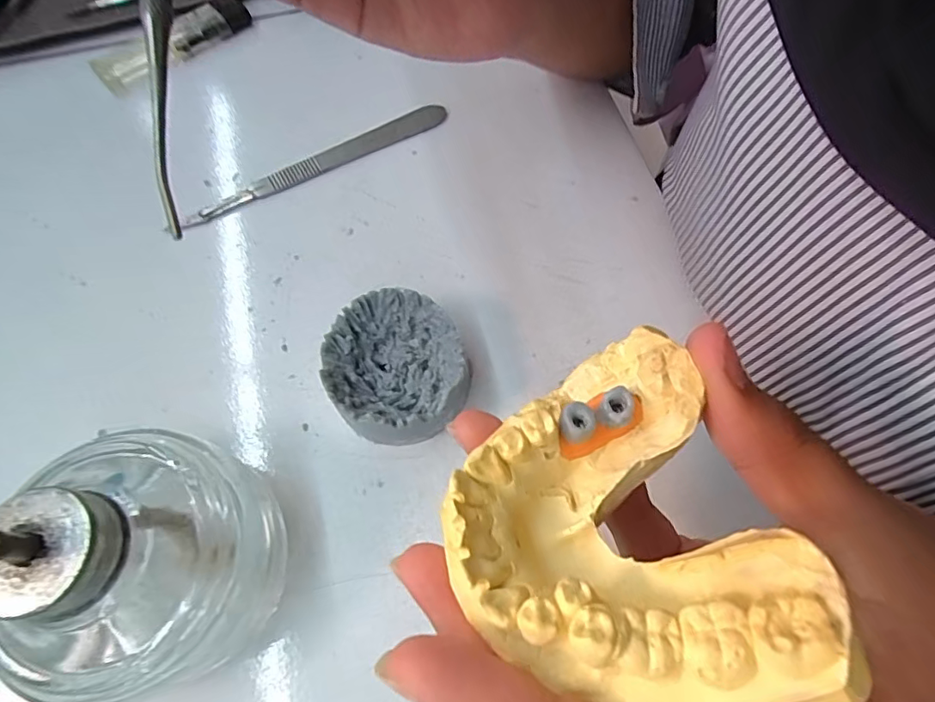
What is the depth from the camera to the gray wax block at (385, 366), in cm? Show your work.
Opposite edges: (396, 287), (396, 446)
Real size across the view ≈ 5.9 cm
Size in pixels = 446 - 287 = 159 px
Focal length ≈ 540 px
Depth = focal length * real size / size in pixels = 540 * 5.9 / 159 = 20.0 cm
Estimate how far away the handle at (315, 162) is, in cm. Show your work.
Opposite edges: (182, 221), (446, 110)
Real size across the view ≈ 13.5 cm
Size in pixels = sqrt((446 - 182)^2 + (221 - 110)^2) = 286 px
Depth = focal length * real size / size in pixels = 540 * 13.5 / 286 = 25.5 cm
